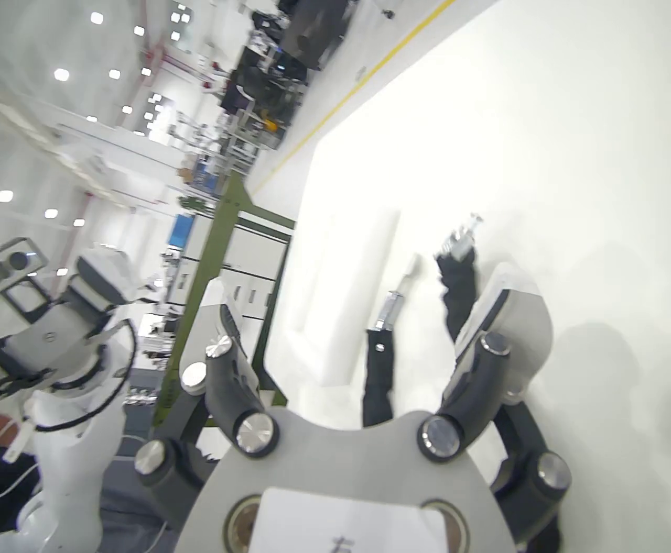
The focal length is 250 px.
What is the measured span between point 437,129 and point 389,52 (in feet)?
7.702

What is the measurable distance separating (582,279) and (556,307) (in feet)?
0.079

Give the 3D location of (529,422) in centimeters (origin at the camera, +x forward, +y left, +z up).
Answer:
(7.8, -5.9, -5.0)

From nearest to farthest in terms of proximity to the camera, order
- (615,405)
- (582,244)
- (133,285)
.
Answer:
(615,405) < (582,244) < (133,285)

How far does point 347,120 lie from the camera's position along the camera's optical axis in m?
0.539

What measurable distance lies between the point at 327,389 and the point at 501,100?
1.349 feet

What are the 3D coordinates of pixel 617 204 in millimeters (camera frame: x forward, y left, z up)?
(156, -179, 40)

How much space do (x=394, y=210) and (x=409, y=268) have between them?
0.090m

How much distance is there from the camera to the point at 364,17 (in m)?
2.862

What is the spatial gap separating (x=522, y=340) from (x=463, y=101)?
1.001 feet

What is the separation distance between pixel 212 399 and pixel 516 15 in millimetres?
416

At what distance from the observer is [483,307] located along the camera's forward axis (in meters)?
0.095

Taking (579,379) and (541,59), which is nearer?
(579,379)

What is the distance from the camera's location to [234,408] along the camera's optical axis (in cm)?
6.5

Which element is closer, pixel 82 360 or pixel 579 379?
pixel 579 379

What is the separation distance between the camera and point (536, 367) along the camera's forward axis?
0.264ft

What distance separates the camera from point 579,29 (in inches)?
7.53

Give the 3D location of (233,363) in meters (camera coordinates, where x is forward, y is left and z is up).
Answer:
(0.078, 0.035, -0.031)

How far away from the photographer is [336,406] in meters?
0.345

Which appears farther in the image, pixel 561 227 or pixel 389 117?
pixel 389 117

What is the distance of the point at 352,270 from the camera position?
1.158 ft

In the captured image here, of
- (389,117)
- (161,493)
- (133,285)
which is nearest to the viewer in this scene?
(161,493)

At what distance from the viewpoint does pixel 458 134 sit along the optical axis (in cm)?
27.9
